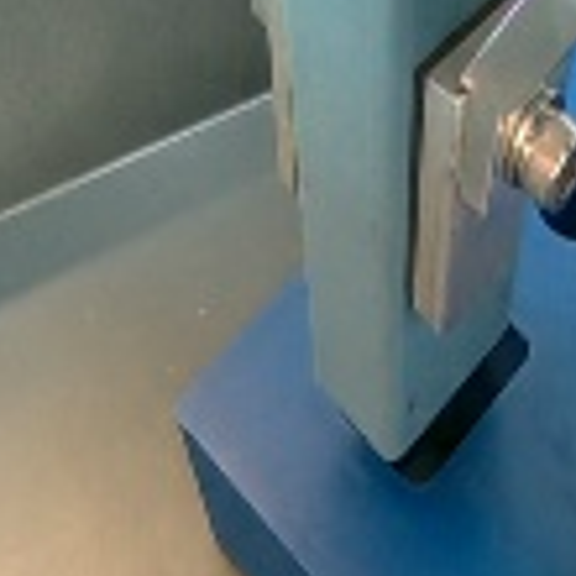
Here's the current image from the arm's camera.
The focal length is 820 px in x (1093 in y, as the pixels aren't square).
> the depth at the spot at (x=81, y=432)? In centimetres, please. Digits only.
26.6
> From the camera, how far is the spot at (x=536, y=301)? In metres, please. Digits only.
0.204
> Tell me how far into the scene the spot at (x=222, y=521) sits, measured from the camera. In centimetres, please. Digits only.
22.0
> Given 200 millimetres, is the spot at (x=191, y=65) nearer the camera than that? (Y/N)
N
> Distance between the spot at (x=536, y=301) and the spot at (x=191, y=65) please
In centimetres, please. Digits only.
17.3
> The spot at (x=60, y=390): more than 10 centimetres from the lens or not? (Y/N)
Y
